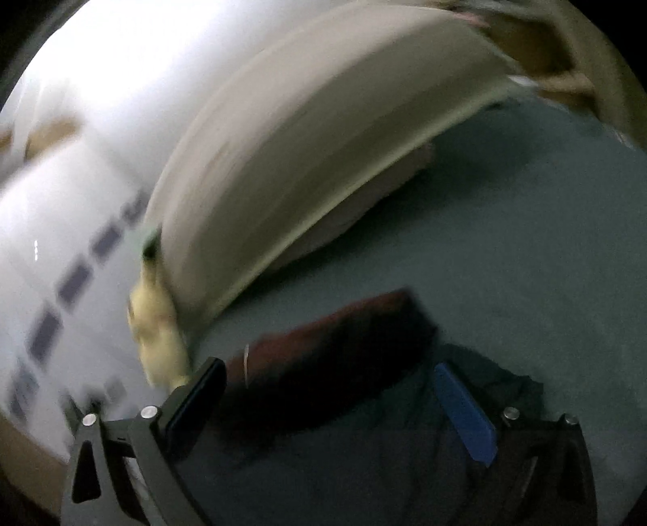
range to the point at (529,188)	28.1 cm
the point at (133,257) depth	122.9 cm
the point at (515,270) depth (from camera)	24.6 cm
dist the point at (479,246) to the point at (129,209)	195.5 cm
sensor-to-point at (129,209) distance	126.8 cm
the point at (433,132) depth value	27.7 cm
